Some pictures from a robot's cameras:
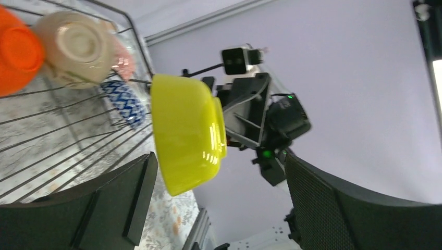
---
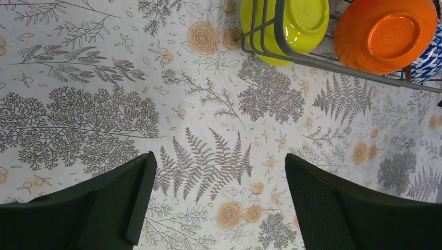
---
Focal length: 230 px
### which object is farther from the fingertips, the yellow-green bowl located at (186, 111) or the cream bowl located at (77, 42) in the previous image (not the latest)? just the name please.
the cream bowl

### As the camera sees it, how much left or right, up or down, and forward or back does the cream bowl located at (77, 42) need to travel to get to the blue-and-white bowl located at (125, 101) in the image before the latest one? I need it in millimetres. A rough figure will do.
26 millimetres to the right; 73 millimetres down; 97 millimetres forward

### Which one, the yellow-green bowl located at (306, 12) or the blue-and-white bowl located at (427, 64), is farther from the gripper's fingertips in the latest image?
the blue-and-white bowl

